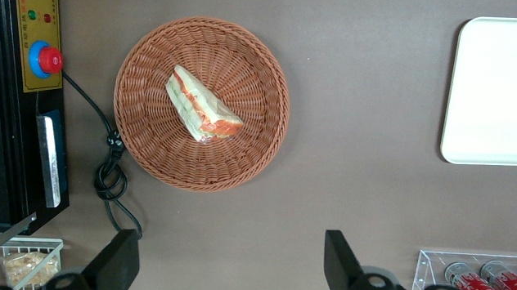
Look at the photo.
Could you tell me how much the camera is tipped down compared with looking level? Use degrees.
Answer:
76
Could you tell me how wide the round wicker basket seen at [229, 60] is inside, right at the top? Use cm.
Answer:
27.3
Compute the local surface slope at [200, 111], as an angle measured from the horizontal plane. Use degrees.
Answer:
43
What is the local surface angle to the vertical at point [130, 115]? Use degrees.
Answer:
30
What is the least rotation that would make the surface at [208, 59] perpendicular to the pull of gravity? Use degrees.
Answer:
6
